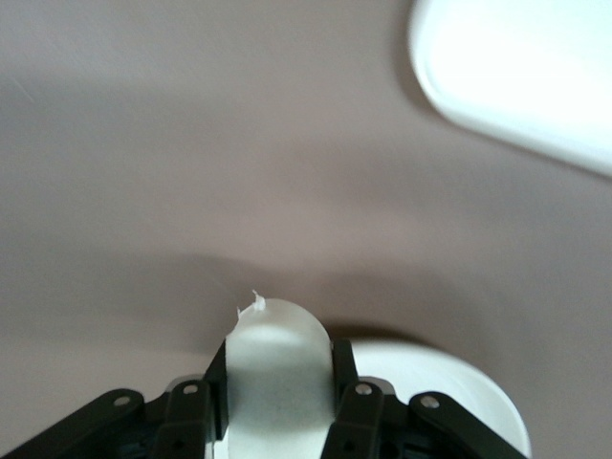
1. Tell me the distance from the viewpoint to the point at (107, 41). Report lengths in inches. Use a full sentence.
The range from the camera to the point at (107, 41) is 7 in.
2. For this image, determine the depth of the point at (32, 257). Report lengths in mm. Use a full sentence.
From the lens, the point at (32, 257) is about 197 mm away.
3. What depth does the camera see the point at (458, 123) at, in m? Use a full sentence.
In camera coordinates, the point at (458, 123) has a depth of 0.18 m.
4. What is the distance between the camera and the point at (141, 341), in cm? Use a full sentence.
From the lens, the point at (141, 341) is about 22 cm away.
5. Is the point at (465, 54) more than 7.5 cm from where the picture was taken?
Yes.
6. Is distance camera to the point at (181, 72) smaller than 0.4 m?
Yes.
